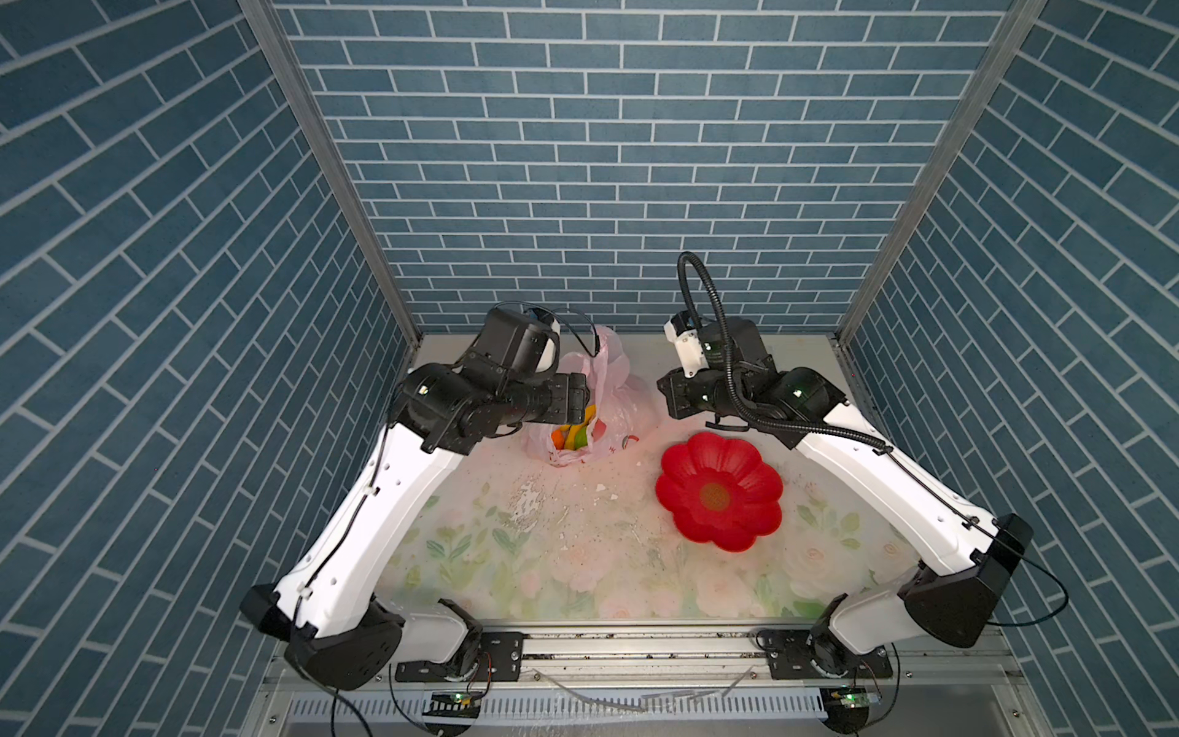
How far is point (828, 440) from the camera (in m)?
0.46
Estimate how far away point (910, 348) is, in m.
1.00
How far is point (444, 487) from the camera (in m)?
0.95
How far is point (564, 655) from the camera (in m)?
0.77
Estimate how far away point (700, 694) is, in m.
0.72
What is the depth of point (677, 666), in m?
0.75
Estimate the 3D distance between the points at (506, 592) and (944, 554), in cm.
67.9
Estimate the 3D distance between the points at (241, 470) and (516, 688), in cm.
54.8
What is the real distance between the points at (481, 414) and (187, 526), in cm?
50.1
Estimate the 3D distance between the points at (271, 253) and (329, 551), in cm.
59.5
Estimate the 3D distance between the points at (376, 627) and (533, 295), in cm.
86.6
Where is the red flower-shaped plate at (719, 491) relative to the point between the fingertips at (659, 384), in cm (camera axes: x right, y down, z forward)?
14.8, 22.8, 21.2
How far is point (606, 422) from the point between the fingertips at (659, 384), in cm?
19.5
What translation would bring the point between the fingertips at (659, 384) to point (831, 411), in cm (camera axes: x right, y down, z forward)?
15.7, 2.4, -25.2
